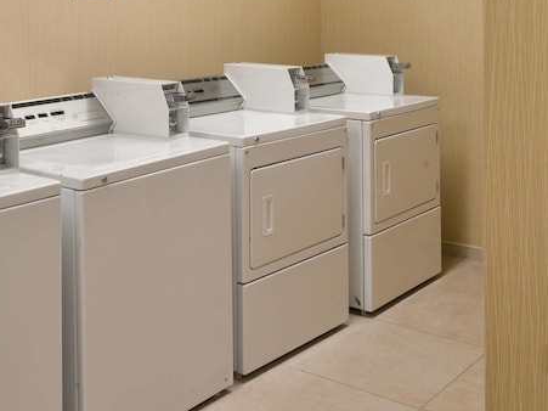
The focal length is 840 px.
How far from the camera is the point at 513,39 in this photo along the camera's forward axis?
1511mm

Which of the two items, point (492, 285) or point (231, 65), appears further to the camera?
point (231, 65)

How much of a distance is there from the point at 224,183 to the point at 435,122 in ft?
5.26

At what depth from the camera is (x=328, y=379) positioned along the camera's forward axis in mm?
3367

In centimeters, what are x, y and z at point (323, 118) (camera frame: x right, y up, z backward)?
(22, 39, -373)

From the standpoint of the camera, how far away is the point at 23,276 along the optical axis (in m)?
2.45

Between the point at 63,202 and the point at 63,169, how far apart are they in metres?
0.14

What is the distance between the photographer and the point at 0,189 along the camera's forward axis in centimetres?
244

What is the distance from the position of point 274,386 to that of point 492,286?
1847 millimetres

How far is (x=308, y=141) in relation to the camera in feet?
11.6

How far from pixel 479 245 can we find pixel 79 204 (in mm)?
2806

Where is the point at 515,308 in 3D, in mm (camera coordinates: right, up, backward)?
(460, -195, -1579)

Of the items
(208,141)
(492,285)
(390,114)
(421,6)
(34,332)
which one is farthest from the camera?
(421,6)

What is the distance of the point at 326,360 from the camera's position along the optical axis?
11.7 feet

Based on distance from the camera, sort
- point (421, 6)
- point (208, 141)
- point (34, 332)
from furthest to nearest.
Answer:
point (421, 6), point (208, 141), point (34, 332)

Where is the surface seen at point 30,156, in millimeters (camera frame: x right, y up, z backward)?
(-867, 177, -3018)

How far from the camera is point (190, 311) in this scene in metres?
3.02

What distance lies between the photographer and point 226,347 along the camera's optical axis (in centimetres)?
320

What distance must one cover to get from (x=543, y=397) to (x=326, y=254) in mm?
2174

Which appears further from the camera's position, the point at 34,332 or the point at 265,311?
the point at 265,311

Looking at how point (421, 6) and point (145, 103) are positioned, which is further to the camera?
point (421, 6)

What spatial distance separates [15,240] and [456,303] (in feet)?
7.99

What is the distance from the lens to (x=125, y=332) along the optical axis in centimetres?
278
